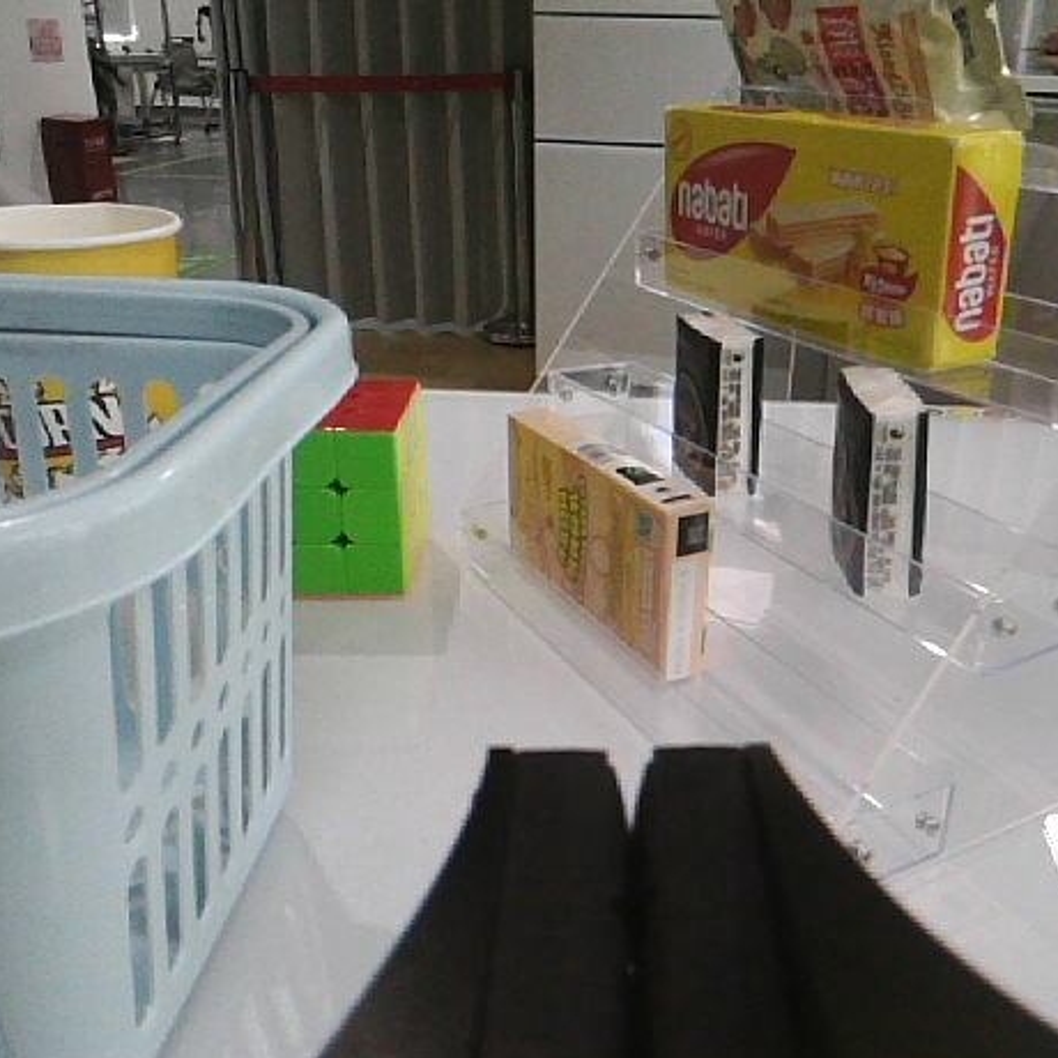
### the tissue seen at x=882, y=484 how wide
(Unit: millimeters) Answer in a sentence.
To grasp the tissue seen at x=882, y=484, the gripper must open about 34mm.

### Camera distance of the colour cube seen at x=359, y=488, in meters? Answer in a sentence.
The colour cube seen at x=359, y=488 appears at a camera distance of 0.557m.

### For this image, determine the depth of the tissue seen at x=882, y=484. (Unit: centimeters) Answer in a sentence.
The tissue seen at x=882, y=484 has a depth from the camera of 41.0cm.

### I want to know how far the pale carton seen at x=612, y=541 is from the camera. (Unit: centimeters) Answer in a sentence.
The pale carton seen at x=612, y=541 has a depth from the camera of 51.6cm.

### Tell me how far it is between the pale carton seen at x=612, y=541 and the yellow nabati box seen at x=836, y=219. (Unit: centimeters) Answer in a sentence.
Measured point to point, the pale carton seen at x=612, y=541 and the yellow nabati box seen at x=836, y=219 are 17.0cm apart.

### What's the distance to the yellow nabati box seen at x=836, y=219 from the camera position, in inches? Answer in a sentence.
Looking through the camera, the yellow nabati box seen at x=836, y=219 is about 19.0in away.

